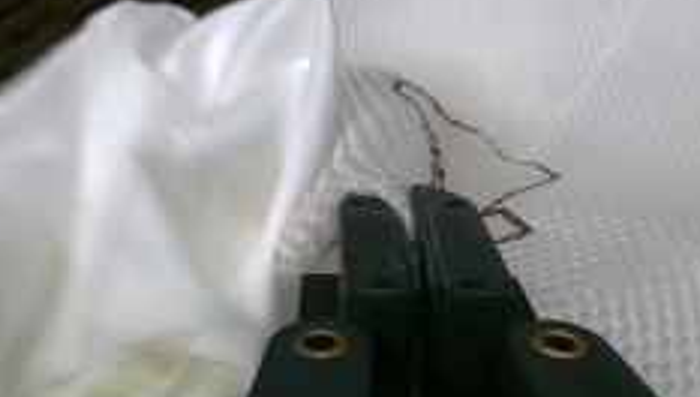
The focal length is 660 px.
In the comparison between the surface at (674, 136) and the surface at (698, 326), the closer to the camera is the surface at (698, 326).
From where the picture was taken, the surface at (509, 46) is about 26.3 cm away.
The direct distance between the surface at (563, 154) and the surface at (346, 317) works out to 15.9 cm.
